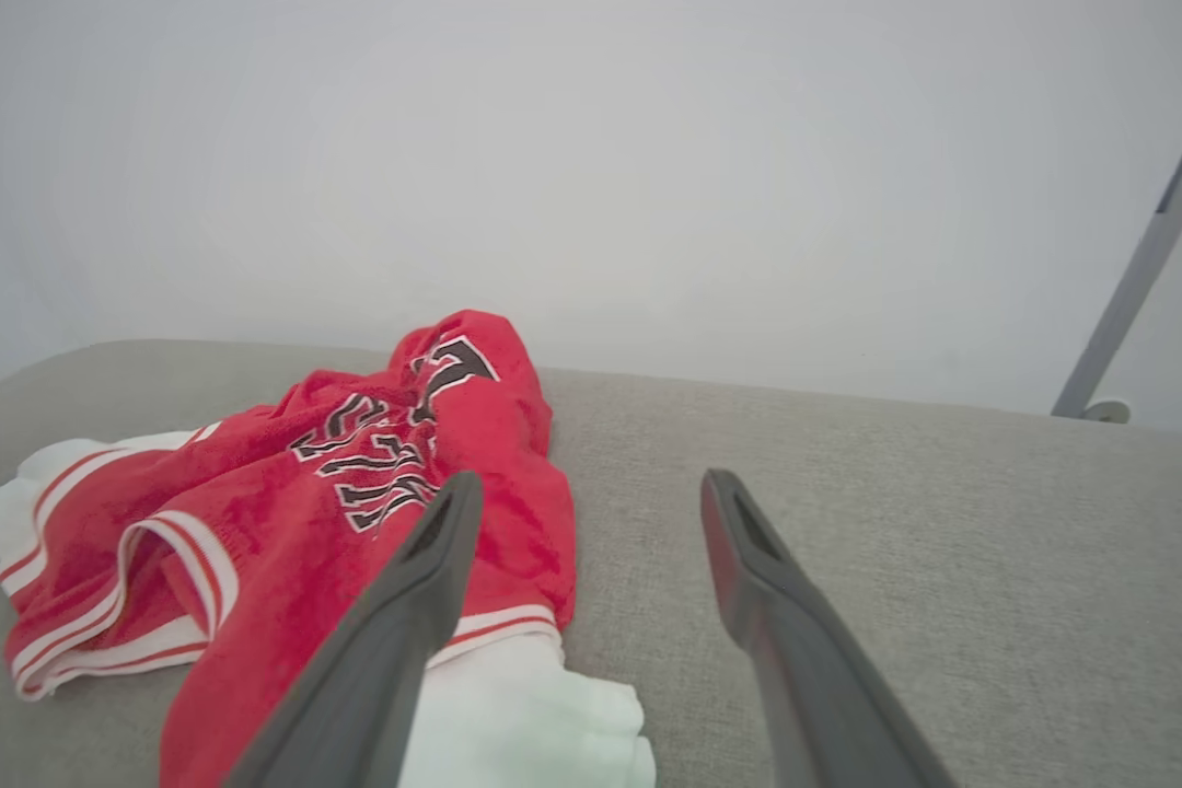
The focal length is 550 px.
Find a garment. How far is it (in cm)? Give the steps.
Location: (193, 545)
Edge pixels: (5, 656), (562, 475)
Size in the image = √((562 − 5)² + (656 − 475)²) = 586 px
Actual size ≈ 24.5 cm
Depth = focal length × actual size ÷ size in the image = 550 × 24.5 ÷ 586 = 23.0 cm
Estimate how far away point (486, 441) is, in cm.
27.0
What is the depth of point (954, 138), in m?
0.404
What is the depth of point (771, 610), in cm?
7.5
